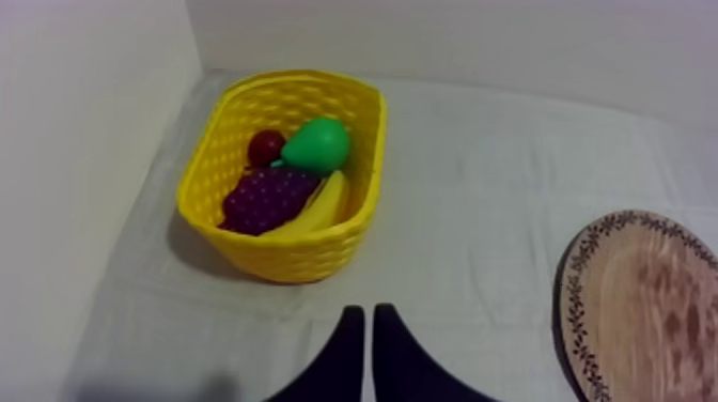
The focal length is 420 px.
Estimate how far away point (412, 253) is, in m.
0.447
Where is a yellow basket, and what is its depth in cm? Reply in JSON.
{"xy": [343, 230], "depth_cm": 34.8}
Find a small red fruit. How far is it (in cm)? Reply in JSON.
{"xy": [264, 145], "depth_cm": 47.7}
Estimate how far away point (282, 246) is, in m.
0.350
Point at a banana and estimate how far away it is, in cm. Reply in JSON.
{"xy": [324, 205], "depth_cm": 42.0}
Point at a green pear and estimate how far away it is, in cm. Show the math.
Position in the image: (318, 145)
Endpoints: (291, 138), (348, 151)
Apparent size = √((348 - 291)² + (151 - 138)²) = 58 px
Actual size ≈ 6.8 cm
Depth = focal length · actual size / apparent size = 420 · 6.8 / 58 = 49.2 cm
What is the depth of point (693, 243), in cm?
41.2
